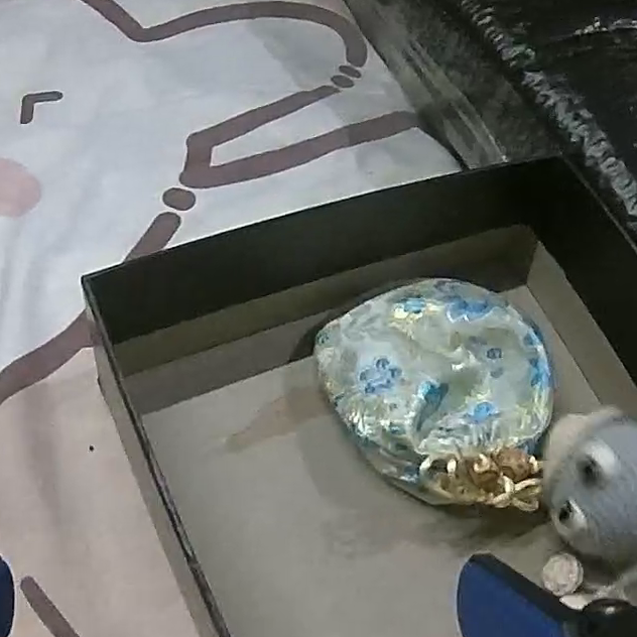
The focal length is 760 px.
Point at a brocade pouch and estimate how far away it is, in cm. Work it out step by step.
Location: (434, 384)
Endpoints: (319, 384), (554, 398)
Apparent size = √((554 - 319)² + (398 - 384)²) = 235 px
Physical size ≈ 8.9 cm
Depth = focal length · physical size / apparent size = 760 · 8.9 / 235 = 28.8 cm
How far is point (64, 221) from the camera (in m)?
0.322
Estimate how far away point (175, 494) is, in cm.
27.1
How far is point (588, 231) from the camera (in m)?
0.276
